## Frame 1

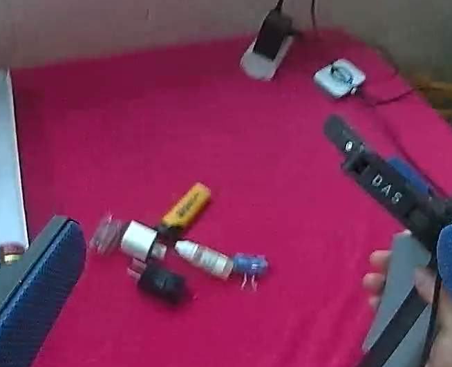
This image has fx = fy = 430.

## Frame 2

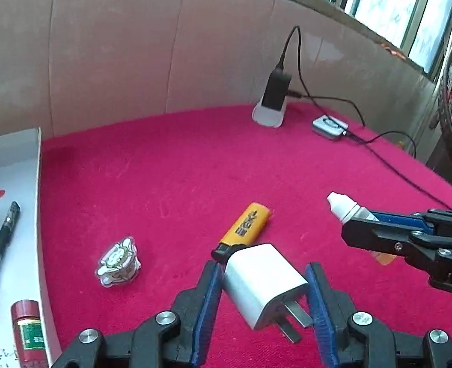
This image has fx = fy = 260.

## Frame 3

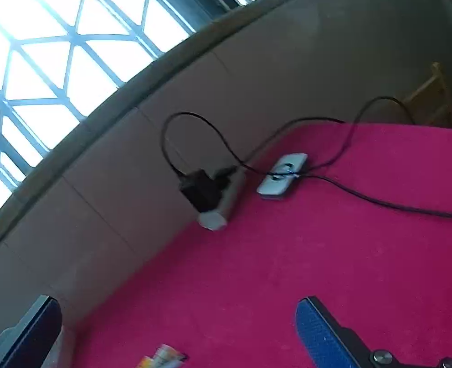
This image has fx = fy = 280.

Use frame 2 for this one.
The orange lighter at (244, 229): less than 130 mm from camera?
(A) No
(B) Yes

A

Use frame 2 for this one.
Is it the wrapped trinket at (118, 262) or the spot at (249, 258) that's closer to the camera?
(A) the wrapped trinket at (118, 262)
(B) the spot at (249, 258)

B

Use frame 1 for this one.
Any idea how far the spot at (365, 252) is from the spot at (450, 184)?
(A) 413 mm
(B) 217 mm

B

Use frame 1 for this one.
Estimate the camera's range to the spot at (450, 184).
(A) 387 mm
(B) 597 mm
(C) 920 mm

B

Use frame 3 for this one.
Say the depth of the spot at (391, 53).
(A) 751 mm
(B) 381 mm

A

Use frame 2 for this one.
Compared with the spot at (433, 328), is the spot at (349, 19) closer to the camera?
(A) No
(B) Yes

A

